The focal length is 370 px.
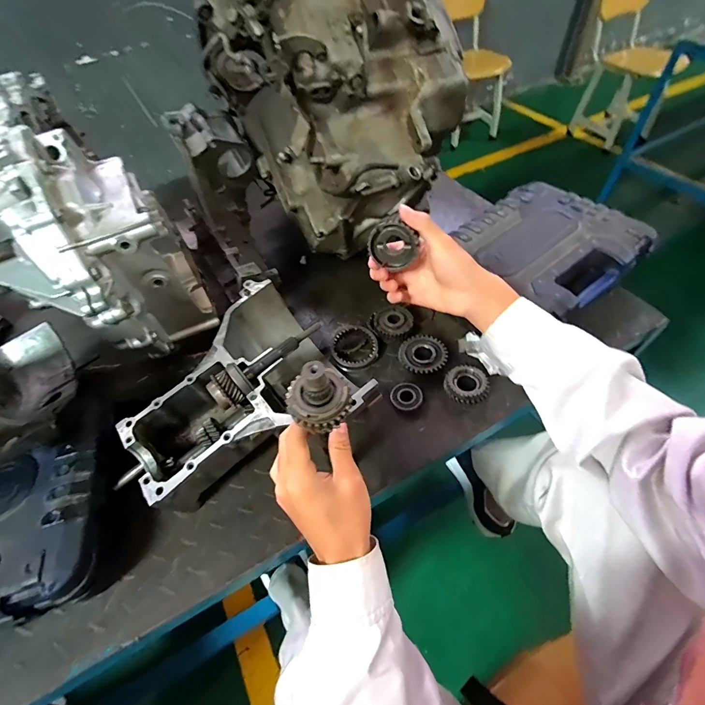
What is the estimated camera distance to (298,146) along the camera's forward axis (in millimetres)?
573

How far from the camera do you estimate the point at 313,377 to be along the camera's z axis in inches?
11.38

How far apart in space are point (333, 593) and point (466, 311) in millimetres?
319

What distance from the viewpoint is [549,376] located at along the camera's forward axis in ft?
1.302

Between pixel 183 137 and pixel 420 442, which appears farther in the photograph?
pixel 183 137

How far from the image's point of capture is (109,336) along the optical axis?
1.747ft

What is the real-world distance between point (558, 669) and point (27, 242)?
959mm

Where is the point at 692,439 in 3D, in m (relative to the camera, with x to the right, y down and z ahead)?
(0.305, 0.078, 0.330)

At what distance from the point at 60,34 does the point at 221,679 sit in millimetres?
2596

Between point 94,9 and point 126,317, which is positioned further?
point 94,9

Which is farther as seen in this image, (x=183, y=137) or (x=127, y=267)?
(x=183, y=137)

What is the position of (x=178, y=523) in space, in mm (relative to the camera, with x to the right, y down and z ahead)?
(-239, 235, 506)

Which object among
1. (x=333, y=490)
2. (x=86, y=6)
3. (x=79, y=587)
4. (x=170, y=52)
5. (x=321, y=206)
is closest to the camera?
(x=333, y=490)

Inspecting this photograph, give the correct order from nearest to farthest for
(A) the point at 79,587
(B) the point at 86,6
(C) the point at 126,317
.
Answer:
(A) the point at 79,587, (C) the point at 126,317, (B) the point at 86,6

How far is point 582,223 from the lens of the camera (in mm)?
685

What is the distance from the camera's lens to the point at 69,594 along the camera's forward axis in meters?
0.413

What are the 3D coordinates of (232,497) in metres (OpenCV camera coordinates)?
(-0.172, 0.208, 0.527)

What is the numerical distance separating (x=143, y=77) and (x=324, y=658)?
96.14 inches

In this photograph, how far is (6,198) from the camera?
1.389 feet

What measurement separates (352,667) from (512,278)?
572mm

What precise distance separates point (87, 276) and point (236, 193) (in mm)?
361

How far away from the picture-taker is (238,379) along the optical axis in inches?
18.71

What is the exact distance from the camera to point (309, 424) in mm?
309
